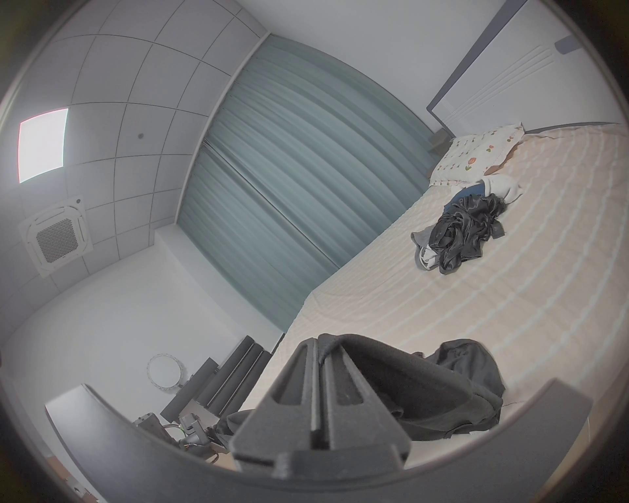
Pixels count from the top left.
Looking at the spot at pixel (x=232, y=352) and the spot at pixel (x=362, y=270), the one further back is the spot at pixel (x=232, y=352).
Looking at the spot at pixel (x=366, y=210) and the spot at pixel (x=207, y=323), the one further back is the spot at pixel (x=207, y=323).
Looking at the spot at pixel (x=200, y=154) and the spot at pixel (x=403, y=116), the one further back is the spot at pixel (x=200, y=154).
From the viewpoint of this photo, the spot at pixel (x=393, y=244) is 3 feet away.
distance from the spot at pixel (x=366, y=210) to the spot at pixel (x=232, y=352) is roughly 9 feet
